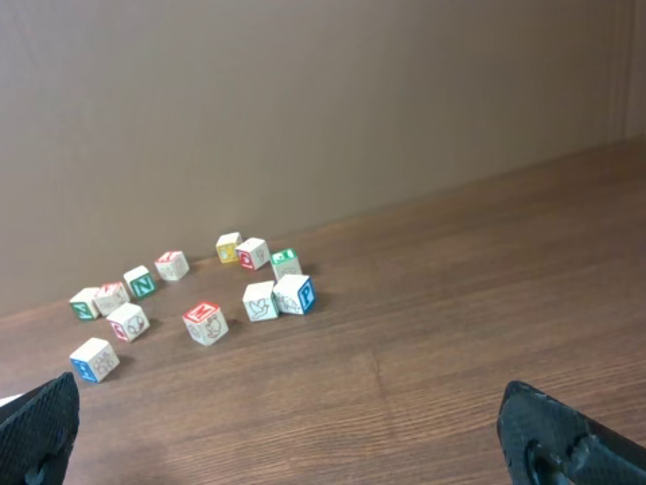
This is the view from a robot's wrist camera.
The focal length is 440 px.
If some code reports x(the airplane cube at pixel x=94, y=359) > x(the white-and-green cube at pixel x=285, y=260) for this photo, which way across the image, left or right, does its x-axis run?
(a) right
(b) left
b
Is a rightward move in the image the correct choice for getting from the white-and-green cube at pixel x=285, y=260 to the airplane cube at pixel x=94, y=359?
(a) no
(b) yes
a
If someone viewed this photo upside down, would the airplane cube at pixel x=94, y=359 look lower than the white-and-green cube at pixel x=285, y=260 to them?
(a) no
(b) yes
a
